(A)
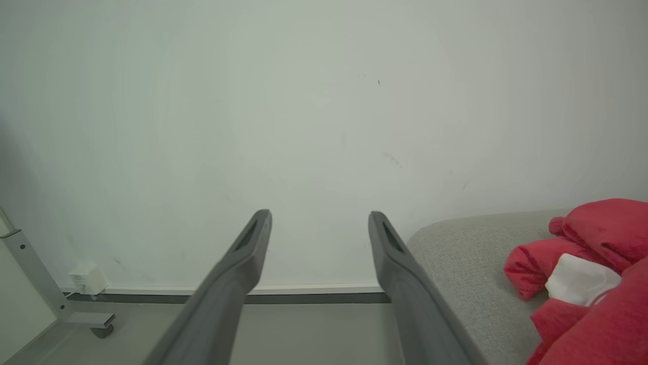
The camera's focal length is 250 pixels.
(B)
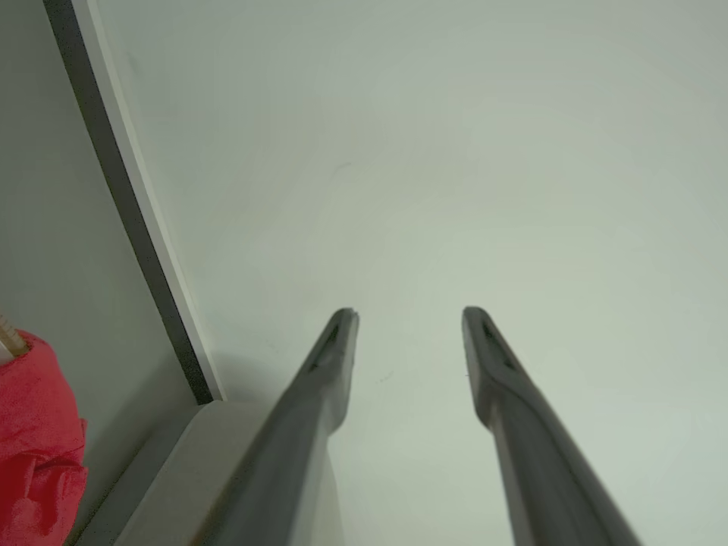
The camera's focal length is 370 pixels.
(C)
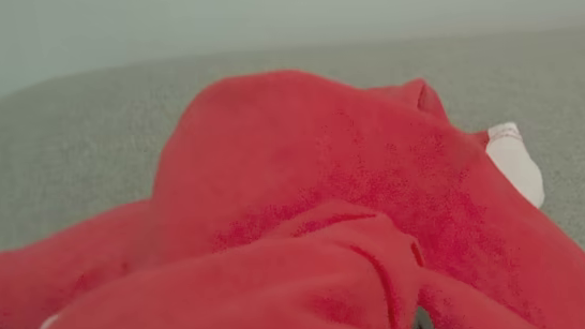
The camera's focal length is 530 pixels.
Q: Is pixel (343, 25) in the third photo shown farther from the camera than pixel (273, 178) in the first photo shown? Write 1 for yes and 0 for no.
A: 0
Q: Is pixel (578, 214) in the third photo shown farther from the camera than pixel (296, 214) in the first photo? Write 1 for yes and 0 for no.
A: 0
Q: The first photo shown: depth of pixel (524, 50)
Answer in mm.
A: 436
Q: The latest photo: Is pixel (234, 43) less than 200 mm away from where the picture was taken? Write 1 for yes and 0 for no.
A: 0
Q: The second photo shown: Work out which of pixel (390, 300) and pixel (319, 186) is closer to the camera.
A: pixel (319, 186)
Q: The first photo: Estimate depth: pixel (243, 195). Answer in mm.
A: 646
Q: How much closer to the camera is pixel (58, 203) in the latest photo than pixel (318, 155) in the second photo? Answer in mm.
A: 298
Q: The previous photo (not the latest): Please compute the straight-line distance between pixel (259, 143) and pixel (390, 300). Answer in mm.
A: 321
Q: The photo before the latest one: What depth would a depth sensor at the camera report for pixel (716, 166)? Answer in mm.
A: 456
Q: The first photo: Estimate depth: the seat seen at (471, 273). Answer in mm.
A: 323
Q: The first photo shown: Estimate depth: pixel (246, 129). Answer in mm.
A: 572
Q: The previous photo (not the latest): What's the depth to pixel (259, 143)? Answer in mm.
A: 544
